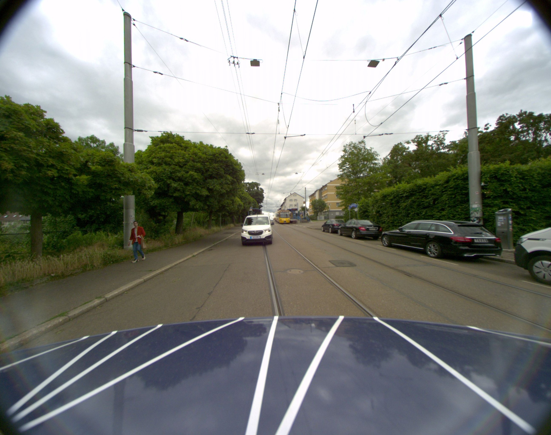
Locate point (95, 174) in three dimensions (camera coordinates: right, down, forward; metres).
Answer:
(-5.33, -1.34, 5.71)

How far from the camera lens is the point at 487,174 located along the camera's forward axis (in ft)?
29.5

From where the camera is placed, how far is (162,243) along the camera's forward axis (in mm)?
10929

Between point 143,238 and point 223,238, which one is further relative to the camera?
point 223,238

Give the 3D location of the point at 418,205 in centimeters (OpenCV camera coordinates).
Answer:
(945, -91, 1285)

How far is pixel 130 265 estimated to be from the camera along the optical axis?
711 centimetres

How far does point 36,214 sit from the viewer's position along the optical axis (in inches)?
191

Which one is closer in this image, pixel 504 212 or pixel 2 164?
pixel 2 164

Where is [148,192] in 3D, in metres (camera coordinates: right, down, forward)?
(-4.85, -1.01, 7.33)

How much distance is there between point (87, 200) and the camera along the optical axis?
5653 mm

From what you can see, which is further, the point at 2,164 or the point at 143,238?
the point at 143,238

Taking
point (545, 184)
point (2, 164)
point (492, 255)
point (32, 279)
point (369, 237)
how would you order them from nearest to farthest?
point (2, 164) → point (32, 279) → point (492, 255) → point (545, 184) → point (369, 237)

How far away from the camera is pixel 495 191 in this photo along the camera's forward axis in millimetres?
8852

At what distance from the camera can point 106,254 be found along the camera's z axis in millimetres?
7331

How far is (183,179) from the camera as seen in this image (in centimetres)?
1008

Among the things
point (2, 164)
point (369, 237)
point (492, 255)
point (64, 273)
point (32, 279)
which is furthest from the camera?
point (369, 237)

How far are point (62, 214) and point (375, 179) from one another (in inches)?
1125

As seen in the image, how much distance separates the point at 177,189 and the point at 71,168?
5.16 m

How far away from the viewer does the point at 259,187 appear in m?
79.7

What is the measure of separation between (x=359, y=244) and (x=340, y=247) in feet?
5.73

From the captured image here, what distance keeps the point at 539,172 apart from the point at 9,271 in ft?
61.0

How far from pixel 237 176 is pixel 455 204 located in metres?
12.5

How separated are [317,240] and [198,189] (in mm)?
7931
